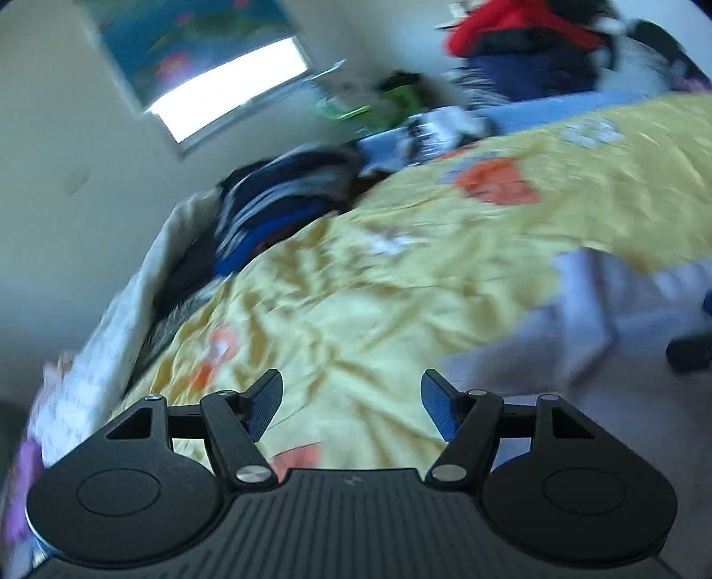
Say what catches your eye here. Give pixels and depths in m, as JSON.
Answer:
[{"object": "white quilt", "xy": [111, 334], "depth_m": 0.687}]

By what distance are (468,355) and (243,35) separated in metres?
2.36

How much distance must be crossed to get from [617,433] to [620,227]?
0.18 metres

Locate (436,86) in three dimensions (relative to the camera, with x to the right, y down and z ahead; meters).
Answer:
(0.615, -1.521, 2.025)

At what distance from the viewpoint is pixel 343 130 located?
1998 millimetres

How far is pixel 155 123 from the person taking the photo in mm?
1470

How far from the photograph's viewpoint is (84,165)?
1280mm

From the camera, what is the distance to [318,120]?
6.641ft

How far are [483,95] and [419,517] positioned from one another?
5.015 feet

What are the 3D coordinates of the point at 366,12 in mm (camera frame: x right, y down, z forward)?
(108, -2146, 1847)

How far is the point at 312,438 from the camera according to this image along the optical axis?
21.8 cm

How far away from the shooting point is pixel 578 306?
0.572ft

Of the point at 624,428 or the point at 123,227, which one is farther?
the point at 123,227

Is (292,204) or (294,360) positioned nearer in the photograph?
(294,360)

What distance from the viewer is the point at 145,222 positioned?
1.57 m

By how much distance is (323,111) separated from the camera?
70.32 inches

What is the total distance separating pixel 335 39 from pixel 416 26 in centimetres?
62.9

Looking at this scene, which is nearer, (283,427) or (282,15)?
(283,427)
